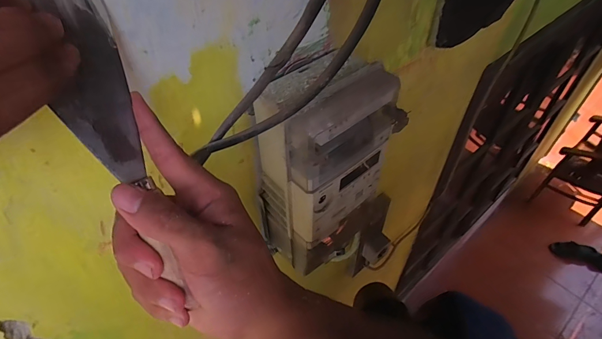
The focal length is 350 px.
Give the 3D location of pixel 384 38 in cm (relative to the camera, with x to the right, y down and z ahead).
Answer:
(10.8, -17.1, 45.4)

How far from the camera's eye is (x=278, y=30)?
0.323 m

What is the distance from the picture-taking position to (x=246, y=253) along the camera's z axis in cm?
20.9

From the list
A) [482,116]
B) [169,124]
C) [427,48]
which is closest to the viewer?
[169,124]

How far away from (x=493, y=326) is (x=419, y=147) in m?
1.358

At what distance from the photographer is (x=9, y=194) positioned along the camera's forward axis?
0.247 m

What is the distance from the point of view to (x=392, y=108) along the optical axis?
36.5 centimetres

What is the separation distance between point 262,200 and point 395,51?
27.1 cm

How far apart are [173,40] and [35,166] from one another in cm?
13.4

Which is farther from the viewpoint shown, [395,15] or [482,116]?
[482,116]

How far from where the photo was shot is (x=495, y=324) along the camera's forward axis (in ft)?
5.644

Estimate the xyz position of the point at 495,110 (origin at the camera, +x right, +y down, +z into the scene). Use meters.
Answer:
(0.687, -0.209, 1.235)

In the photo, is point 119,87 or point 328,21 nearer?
point 119,87

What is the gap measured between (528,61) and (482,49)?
0.438 meters

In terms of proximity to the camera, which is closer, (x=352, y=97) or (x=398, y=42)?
(x=352, y=97)

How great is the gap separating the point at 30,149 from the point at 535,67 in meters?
1.251

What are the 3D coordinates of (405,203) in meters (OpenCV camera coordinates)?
(0.299, 0.097, 1.001)

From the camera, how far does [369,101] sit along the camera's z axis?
32.8 centimetres

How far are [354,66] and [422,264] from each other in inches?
60.56

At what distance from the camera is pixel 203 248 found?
197mm

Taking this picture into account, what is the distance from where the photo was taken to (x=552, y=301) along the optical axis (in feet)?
7.568

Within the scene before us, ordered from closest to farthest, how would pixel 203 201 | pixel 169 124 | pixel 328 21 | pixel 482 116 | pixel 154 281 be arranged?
pixel 154 281 → pixel 203 201 → pixel 169 124 → pixel 328 21 → pixel 482 116

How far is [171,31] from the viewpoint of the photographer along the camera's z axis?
26.0 centimetres
